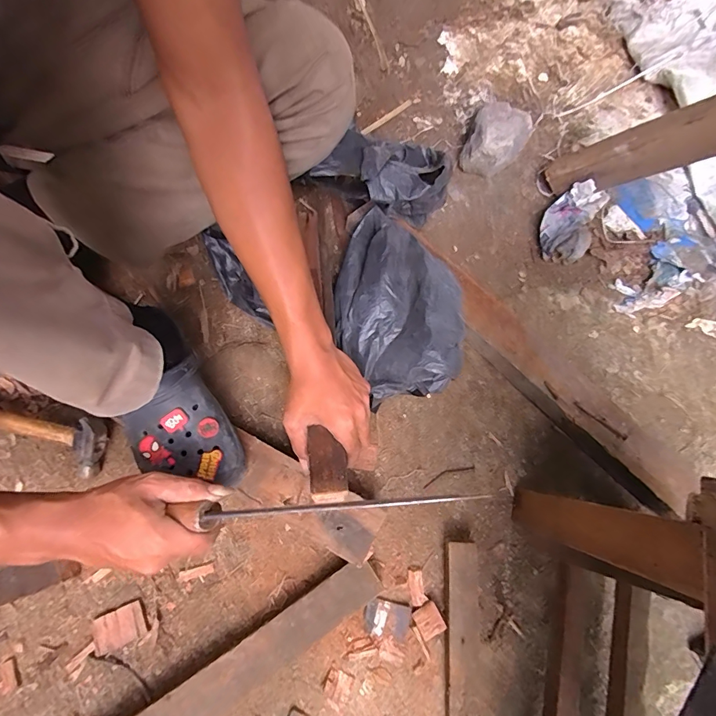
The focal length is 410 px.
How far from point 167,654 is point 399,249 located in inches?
22.00

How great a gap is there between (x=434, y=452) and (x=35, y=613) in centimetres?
51.0

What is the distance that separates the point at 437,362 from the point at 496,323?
0.454 ft

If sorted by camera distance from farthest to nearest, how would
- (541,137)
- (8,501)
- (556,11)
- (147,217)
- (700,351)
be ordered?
(556,11) → (541,137) → (700,351) → (147,217) → (8,501)

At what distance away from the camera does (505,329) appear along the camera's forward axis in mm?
547

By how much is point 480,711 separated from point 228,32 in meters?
0.654

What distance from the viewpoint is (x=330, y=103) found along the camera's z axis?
368 millimetres

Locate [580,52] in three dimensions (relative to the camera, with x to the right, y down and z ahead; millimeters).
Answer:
(410, -563, 750)

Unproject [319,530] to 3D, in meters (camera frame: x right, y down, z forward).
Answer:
(-0.042, 0.189, 0.447)

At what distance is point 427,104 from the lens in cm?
70.9

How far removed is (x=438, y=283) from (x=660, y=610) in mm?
477

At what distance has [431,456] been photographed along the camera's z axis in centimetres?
53.4

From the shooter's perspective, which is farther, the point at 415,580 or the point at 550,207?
the point at 550,207

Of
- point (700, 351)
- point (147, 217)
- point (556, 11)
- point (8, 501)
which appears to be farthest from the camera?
point (556, 11)

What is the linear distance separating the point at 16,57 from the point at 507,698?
0.804 m

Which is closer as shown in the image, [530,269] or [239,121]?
[239,121]

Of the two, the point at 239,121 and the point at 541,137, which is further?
the point at 541,137

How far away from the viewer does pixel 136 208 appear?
1.461ft

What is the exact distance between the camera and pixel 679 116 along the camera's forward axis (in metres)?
0.477

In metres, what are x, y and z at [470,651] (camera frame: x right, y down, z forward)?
(0.124, 0.324, 0.448)

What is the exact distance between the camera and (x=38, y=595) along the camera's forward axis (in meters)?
0.479

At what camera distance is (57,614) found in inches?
18.65

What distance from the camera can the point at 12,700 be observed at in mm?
449
